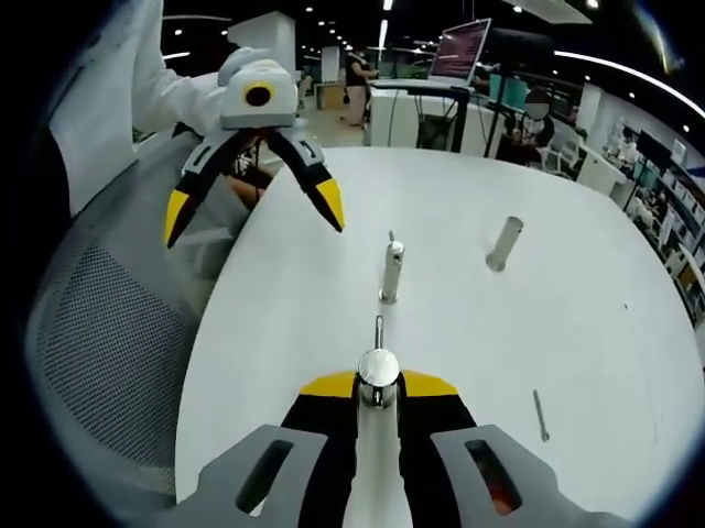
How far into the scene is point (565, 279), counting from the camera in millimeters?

about 234 mm

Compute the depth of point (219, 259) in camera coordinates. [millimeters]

about 268 mm

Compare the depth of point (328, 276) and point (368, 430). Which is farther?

point (328, 276)

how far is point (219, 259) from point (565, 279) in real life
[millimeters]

about 472 mm

